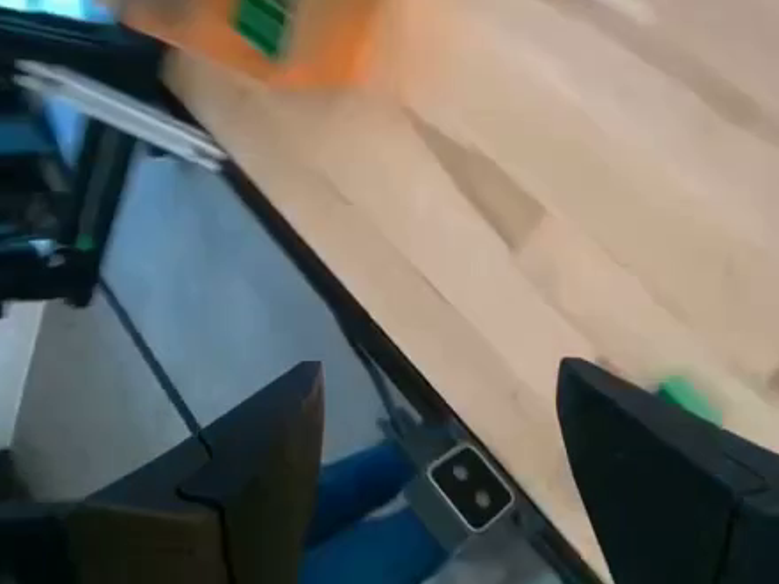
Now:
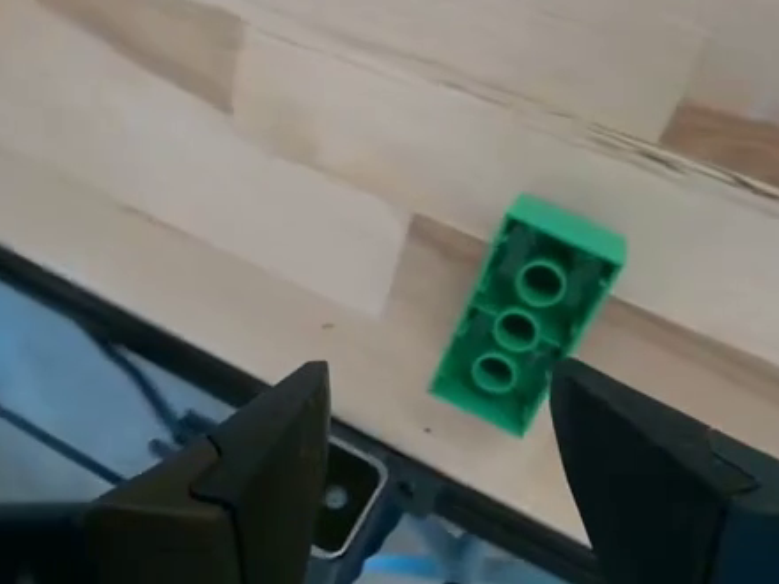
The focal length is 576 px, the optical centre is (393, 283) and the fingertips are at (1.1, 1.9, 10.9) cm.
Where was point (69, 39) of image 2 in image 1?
[436, 174]
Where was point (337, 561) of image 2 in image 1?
[475, 534]
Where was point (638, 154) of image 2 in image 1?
[752, 383]
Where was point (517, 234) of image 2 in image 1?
[662, 395]
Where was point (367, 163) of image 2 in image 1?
[589, 319]
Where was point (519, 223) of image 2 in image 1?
[668, 393]
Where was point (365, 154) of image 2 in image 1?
[590, 314]
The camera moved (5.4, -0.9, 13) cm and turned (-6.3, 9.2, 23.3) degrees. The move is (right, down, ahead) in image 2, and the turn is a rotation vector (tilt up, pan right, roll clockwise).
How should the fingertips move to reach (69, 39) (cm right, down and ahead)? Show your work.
Same point in image 1: (436, 174)
Lens distortion: small
Corrected for the turn = (436, 174) rotated by (6.3, -9.2, -23.3) degrees = (284, 118)
Parallax in x = 284 - 69 = 215 px
Pixels from centre = 284 - 393 = -109 px
Depth = (focal length * move right - pixels from centre * move ahead) / parallax = (576 * 5.4 - (-109) * 13) / 215 = (3110.4 - (-1417)) / 215 = 4527.4 / 215 = 21.1 cm
Right of the camera = (x - centre x) * depth / focal length = (69 - 393) * 21.1 / 576 = -11.9 cm
Down from the camera = (y - centre y) * depth / focal length = (39 - 283) * 21.1 / 576 = -8.9 cm
From the fingertips = (right, down, depth) - fingertips = (-11.9, -8.9, 21.1) - (1.1, 1.9, 10.9) = (-13.0, -10.8, 10.2) cm
Between the fingers? no
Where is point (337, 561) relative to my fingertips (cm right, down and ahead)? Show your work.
Same point in image 1: (475, 534)
Lens distortion: small
Corrected for the turn = (475, 534) rotated by (6.3, -9.2, -23.3) degrees = (458, 428)
Parallax in y = 428 - 561 = -133 px
Pixels from centre = 428 - 283 = 145 px
Depth = (focal length * move down - pixels from centre * move ahead) / parallax = (576 * (-0.9) - 145 * 13) / (-133) = (-518.4 - 1885) / (-133) = -2403.4 / (-133) = 18.1 cm
Right of the camera = (x - centre x) * depth / focal length = (337 - 393) * 18.1 / 576 = -1.8 cm
Down from the camera = (y - centre y) * depth / focal length = (561 - 283) * 18.1 / 576 = 8.7 cm
From the fingertips = (right, down, depth) - fingertips = (-1.8, 8.7, 18.1) - (1.1, 1.9, 10.9) = (-2.9, 6.8, 7.2) cm
Between the fingers? no
